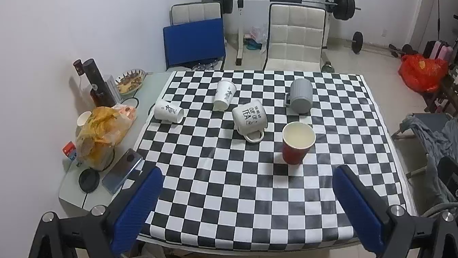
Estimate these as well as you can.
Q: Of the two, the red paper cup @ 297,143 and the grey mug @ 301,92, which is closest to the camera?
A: The red paper cup is in front.
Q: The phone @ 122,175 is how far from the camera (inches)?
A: I'd say 21.2 in.
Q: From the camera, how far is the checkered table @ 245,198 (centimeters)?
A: 51.2 cm, roughly.
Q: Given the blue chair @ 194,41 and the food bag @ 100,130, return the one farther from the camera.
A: The blue chair is further.
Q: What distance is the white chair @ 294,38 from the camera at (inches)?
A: Close to 56.3 in.
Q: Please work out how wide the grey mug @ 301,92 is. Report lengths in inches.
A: The grey mug @ 301,92: about 3.3 in.
